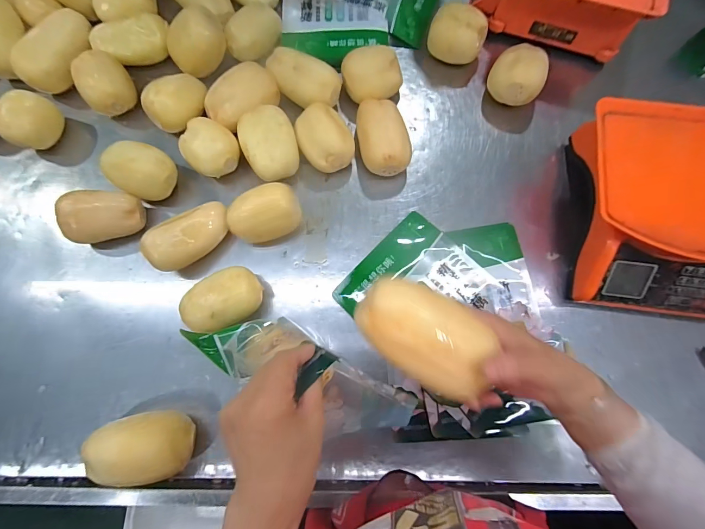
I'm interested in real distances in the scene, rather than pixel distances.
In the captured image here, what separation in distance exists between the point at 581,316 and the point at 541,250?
0.388ft

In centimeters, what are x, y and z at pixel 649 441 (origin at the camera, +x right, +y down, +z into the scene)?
(25.5, 15.1, 29.4)

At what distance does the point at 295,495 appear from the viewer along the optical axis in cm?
24.0

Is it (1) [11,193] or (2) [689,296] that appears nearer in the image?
(2) [689,296]

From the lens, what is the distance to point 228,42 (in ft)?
1.986

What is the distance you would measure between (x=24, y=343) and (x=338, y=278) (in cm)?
49.5

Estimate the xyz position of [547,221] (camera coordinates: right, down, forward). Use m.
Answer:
(0.329, -0.072, 0.580)

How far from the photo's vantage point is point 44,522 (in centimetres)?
119.0

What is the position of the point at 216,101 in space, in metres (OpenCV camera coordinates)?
(-0.228, -0.272, 0.574)

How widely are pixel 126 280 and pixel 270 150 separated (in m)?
0.319

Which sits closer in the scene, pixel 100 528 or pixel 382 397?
pixel 382 397

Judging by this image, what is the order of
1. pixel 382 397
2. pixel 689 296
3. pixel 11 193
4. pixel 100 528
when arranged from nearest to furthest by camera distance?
pixel 382 397 → pixel 689 296 → pixel 11 193 → pixel 100 528

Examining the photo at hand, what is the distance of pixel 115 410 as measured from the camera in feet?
1.634

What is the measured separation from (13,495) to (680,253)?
0.921 meters

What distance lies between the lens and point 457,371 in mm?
270

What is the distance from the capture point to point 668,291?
49.6 cm

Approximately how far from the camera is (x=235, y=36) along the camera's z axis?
0.604 m

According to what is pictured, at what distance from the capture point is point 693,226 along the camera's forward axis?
47.0 cm

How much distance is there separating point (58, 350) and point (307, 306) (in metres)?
0.385

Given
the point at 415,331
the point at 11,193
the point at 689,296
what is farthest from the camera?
the point at 11,193

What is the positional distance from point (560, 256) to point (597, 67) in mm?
393

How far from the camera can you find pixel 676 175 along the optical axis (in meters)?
0.479

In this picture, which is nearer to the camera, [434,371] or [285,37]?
[434,371]
